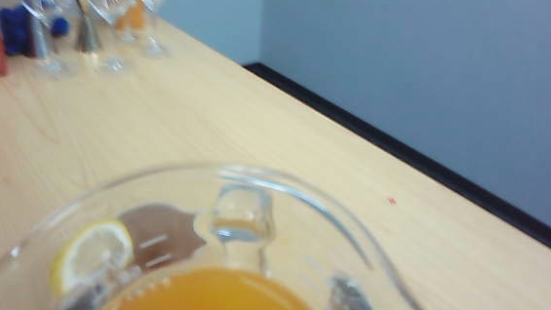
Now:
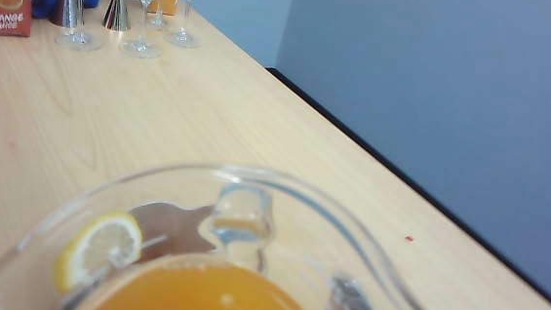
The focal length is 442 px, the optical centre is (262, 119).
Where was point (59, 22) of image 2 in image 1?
[34, 55]
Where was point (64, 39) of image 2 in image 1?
[41, 71]
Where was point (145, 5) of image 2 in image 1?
[112, 24]
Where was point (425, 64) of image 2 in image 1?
[400, 32]
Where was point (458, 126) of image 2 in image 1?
[442, 86]
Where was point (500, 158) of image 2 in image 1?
[487, 110]
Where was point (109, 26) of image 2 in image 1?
[83, 51]
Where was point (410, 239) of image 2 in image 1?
[394, 201]
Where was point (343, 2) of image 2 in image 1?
out of view
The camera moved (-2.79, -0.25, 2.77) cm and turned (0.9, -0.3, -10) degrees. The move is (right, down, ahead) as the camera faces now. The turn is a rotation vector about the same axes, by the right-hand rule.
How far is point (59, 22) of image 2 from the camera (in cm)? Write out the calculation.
Match in image 1: (34, 55)
Lens distortion: small
With the camera's turn undone = (34, 55) rotated by (-0.9, 0.3, 10) degrees = (51, 24)
Shift in x = 51 − 59 = -8 px, too small to triangulate
Depth ≈ 79.5 cm
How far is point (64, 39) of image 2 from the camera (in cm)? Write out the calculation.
Match in image 1: (41, 71)
Lens distortion: small
With the camera's turn undone = (41, 71) rotated by (-0.9, 0.3, 10) degrees = (55, 41)
Shift in x = 55 − 64 = -9 px, too small to triangulate
Depth ≈ 75.1 cm
